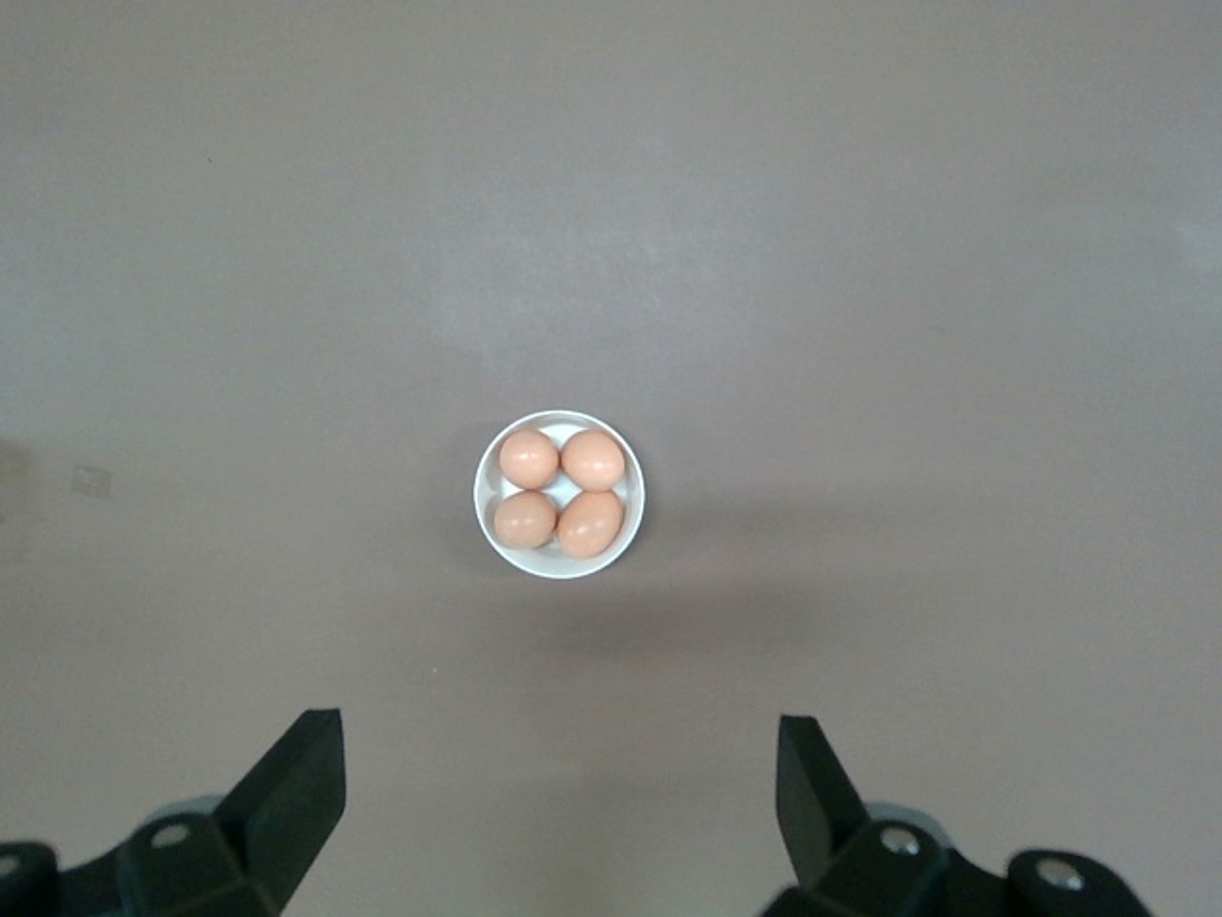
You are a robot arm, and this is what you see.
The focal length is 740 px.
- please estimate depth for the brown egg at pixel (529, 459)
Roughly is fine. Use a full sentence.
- The camera sees the brown egg at pixel (529, 459) at a depth of 51 centimeters.
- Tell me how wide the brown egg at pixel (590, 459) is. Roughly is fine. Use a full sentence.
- The brown egg at pixel (590, 459) is roughly 4 centimeters across.
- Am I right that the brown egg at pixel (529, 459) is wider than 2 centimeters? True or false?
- true
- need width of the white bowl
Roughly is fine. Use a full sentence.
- From the image, the width of the white bowl is estimated at 12 centimeters.
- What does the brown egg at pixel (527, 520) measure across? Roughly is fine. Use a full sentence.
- The brown egg at pixel (527, 520) measures 4 centimeters across.
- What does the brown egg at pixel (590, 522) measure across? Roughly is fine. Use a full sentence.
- The real width of the brown egg at pixel (590, 522) is roughly 4 centimeters.
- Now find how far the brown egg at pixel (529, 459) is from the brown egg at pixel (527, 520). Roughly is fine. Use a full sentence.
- Taking depth into account, the brown egg at pixel (527, 520) and the brown egg at pixel (529, 459) are 4 centimeters apart.
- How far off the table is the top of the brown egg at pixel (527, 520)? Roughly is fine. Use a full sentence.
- Measured up from the table, the highest point of the brown egg at pixel (527, 520) is at 5 centimeters.
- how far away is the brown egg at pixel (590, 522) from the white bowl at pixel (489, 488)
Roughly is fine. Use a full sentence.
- Going straight from the white bowl at pixel (489, 488) to the brown egg at pixel (590, 522) covers 8 centimeters.
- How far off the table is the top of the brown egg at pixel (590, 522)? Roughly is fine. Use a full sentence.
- Measured up from the table, the highest point of the brown egg at pixel (590, 522) is at 5 centimeters.
